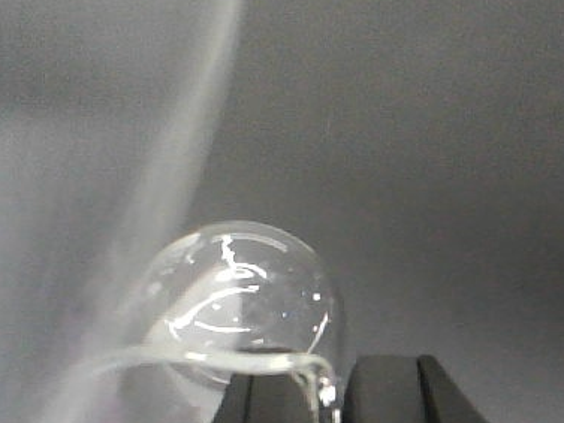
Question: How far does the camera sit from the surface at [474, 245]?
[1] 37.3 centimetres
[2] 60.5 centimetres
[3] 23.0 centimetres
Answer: 1

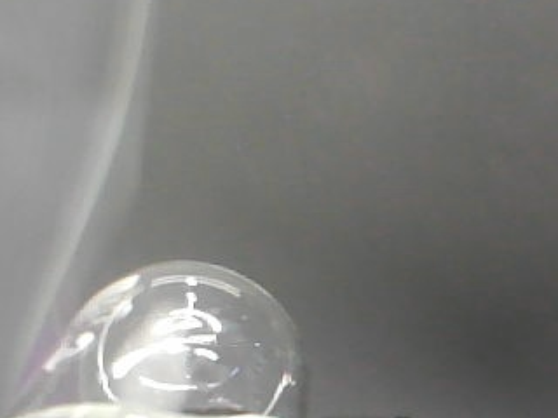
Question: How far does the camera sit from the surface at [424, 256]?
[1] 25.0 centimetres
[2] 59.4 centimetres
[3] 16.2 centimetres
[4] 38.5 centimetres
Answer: 4

